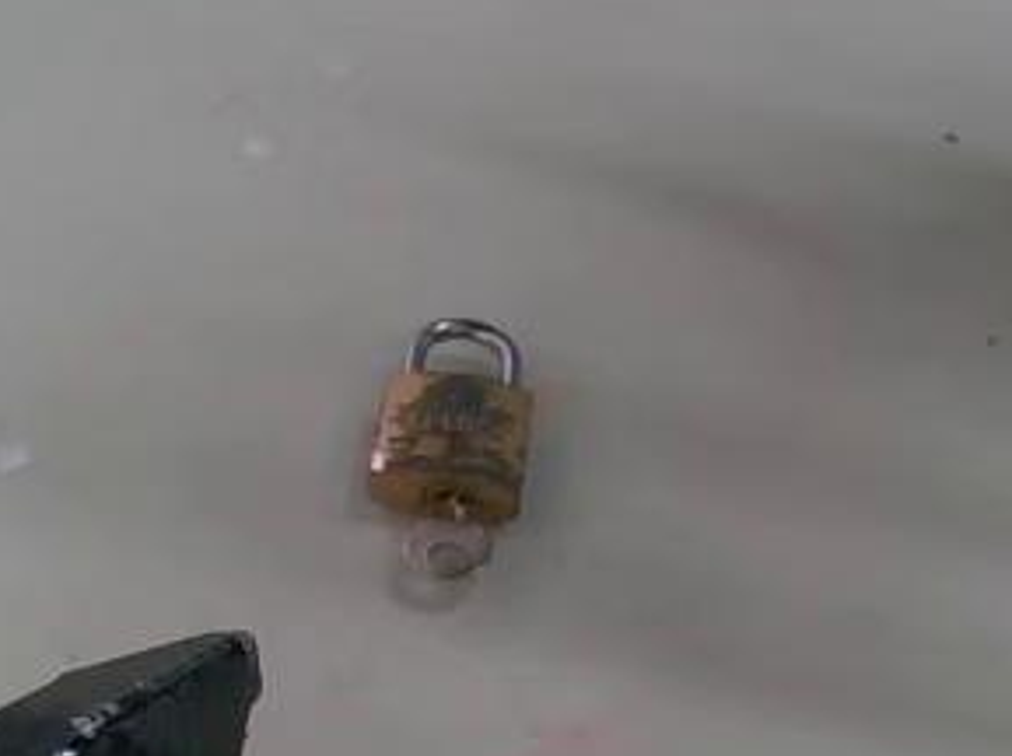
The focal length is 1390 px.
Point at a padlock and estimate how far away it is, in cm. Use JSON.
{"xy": [449, 428], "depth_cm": 20.5}
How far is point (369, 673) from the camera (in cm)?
18.4
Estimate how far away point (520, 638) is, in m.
0.19
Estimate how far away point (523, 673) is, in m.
0.19
